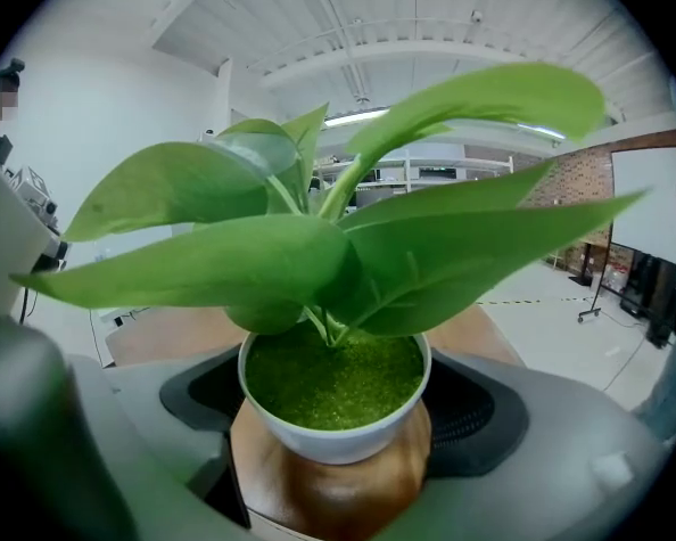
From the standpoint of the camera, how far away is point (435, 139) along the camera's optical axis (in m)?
2.777

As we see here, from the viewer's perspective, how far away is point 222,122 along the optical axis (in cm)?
121.4

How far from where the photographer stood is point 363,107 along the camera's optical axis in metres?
2.419

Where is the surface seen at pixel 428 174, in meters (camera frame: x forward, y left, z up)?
(3.472, -2.133, 2.232)

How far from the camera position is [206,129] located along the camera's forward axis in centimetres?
118.9

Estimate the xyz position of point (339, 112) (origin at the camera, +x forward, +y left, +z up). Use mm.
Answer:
(2584, -50, 3015)

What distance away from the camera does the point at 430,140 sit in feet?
9.347

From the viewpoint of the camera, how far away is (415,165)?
109.44 inches

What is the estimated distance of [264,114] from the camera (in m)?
1.685

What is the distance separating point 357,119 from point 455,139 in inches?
85.64

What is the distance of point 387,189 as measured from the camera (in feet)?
8.327

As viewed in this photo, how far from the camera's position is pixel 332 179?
3506mm

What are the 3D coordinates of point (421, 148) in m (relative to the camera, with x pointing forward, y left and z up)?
(3.382, -2.020, 2.904)
